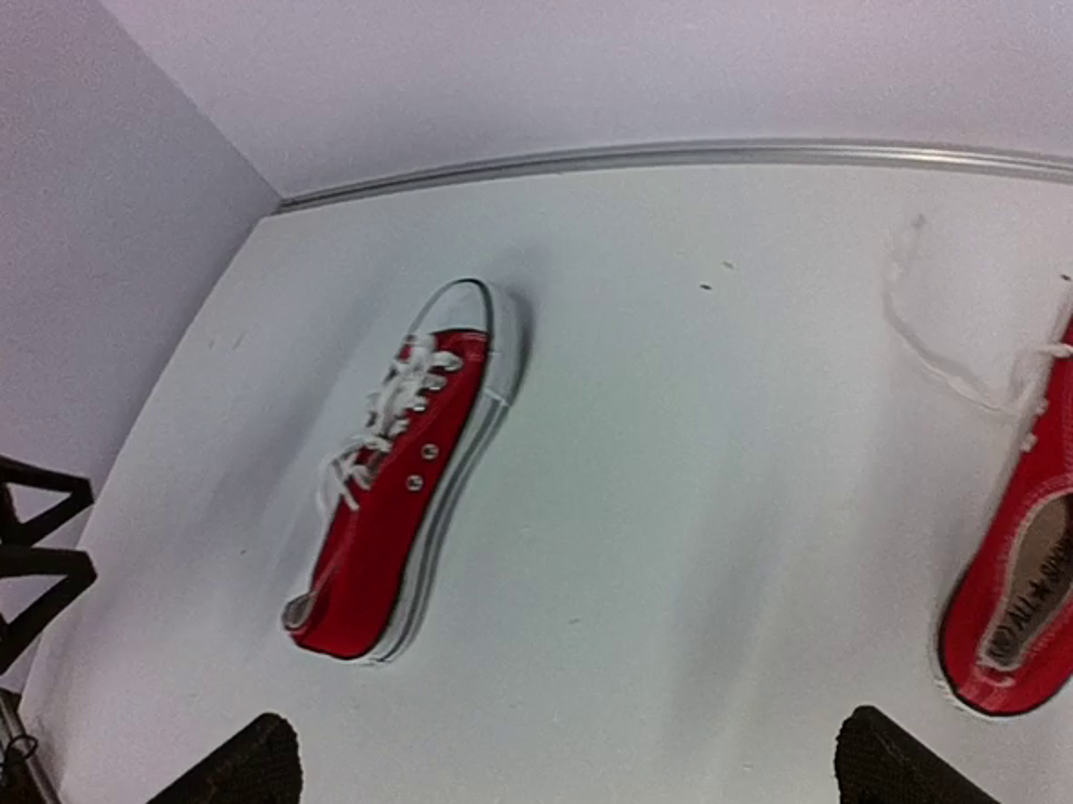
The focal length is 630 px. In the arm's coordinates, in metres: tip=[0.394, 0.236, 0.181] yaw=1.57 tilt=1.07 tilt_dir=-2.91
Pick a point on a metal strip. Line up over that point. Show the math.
Metal strip: at (773, 153)
Going straight down, the gripper lands at: (740, 763)
Gap right in the picture ≈ 0.084 m
Gap up in the picture ≈ 0.376 m
Picture right, in the arm's axes = (cos(yaw), sin(yaw)) = (cos(1.57), sin(1.57)) = (0.001, 1.000)
Picture up, in the arm's axes = (-sin(yaw), cos(yaw)) = (-1.000, 0.001)
Move = gap right · picture right + gap up · picture up = 0.084 · (0.001, 1.000) + 0.376 · (-1.000, 0.001) = (-0.376, 0.084) m
New position = tip + move = (0.394, 0.236) + (-0.376, 0.084) = (0.018, 0.320) m
Length of the move = √((-0.376)² + 0.084²) = 0.385 m
Lined up before moving (within 0.02 m)? 0.385 ≥ 0.02, so no
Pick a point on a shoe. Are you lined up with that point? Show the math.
Shoe: at (390, 488)
Going straight down, the gripper lands at: (740, 763)
Gap right in the picture ≈ -0.160 m
Gap up in the picture ≈ 0.141 m
Picture right, in the arm's axes = (cos(yaw), sin(yaw)) = (cos(1.57), sin(1.57)) = (0.001, 1.000)
Picture up, in the arm's axes = (-sin(yaw), cos(yaw)) = (-1.000, 0.001)
Move = gap right · picture right + gap up · picture up = -0.160 · (0.001, 1.000) + 0.141 · (-1.000, 0.001) = (-0.141, -0.160) m
New position = tip + move = (0.394, 0.236) + (-0.141, -0.160) = (0.253, 0.076) m
Length of the move = √((-0.141)² + (-0.160)²) = 0.213 m
Lined up (within 0.02 m)? 0.213 ≥ 0.02, so no
